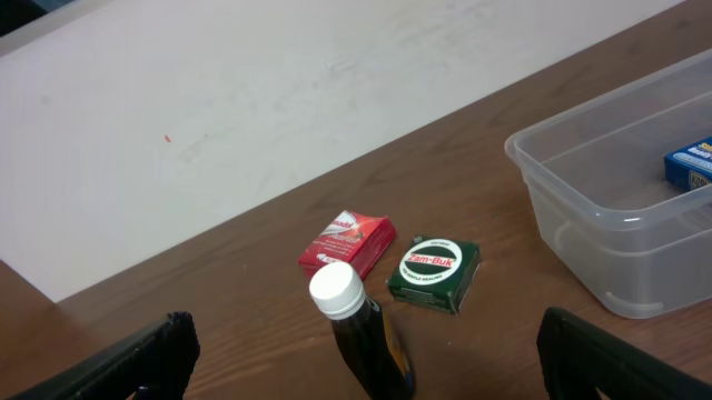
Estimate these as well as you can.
If the image were flipped top-to-bottom, would the blue packet located at <688, 161> lie to the right or left of the bottle located at <374, 356>? right
Which way would you flick the blue packet located at <688, 161>, left or right from the camera's view, to widen its gap to the bottle located at <374, 356>? right
